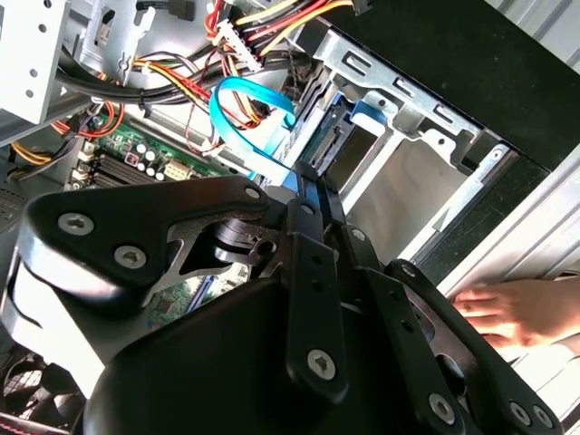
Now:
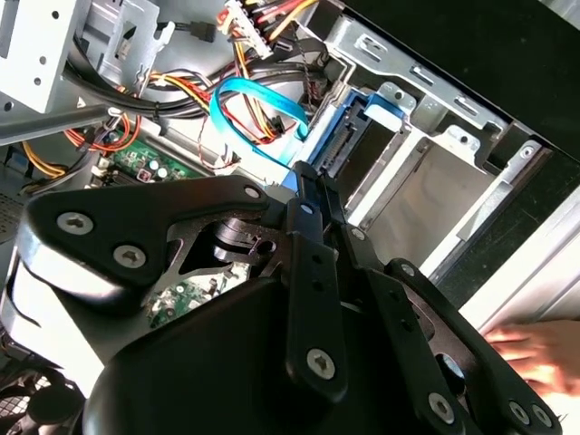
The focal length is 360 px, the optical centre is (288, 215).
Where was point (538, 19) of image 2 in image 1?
[510, 39]
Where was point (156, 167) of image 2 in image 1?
[143, 150]
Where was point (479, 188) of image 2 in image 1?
[454, 180]
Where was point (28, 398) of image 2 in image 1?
[39, 371]
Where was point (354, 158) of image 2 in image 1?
[341, 156]
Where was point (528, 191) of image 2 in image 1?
[496, 190]
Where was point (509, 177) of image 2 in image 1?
[480, 176]
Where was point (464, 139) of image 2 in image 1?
[441, 141]
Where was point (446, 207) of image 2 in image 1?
[424, 192]
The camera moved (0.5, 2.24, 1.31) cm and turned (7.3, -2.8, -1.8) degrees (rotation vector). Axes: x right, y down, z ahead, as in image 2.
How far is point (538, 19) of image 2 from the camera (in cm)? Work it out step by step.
Same point in image 1: (510, 39)
Lens distortion: small
Without the rotation = (510, 39) rotated by (-7.3, 2.8, 1.8) degrees = (527, 95)
Parallax in y = 95 - 19 = 76 px
Pixels from centre = 95 - 215 = -120 px
Depth = (focal length * move down - pixels from centre * move ahead) / parallax = (360 * 2.24 - (-120) * 1.31) / 76 = (806.4 - (-157.2)) / 76 = 963.6 / 76 = 12.7 cm
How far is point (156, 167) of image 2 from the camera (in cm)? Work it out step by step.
Same point in image 1: (143, 150)
Lens distortion: small
Without the rotation = (143, 150) rotated by (-7.3, 2.8, 1.8) degrees = (166, 193)
Parallax in y = 193 - 167 = 26 px
Pixels from centre = 193 - 215 = -22 px
Depth = (focal length * move down - pixels from centre * move ahead) / parallax = (360 * 2.24 - (-22) * 1.31) / 26 = (806.4 - (-28.82)) / 26 = 835.22 / 26 = 32.1 cm
